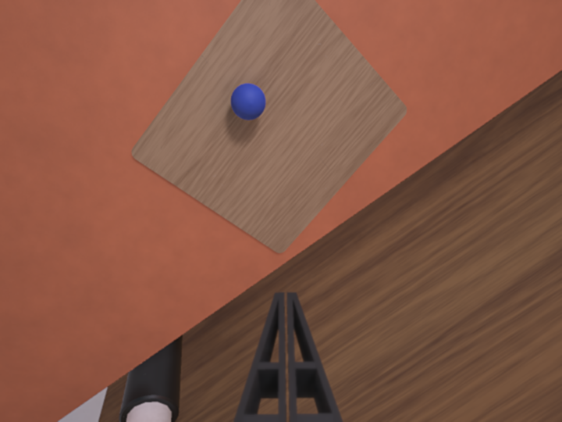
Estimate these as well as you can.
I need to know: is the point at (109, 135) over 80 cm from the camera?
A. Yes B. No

B. No

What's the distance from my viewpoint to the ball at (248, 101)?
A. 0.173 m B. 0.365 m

B. 0.365 m

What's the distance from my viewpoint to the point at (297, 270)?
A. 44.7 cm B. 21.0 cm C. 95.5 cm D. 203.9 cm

C. 95.5 cm

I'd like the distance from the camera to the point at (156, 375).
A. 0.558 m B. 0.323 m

A. 0.558 m

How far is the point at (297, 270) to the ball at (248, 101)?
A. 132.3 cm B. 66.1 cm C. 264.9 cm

B. 66.1 cm

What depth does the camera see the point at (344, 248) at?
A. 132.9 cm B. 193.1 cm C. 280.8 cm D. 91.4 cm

D. 91.4 cm

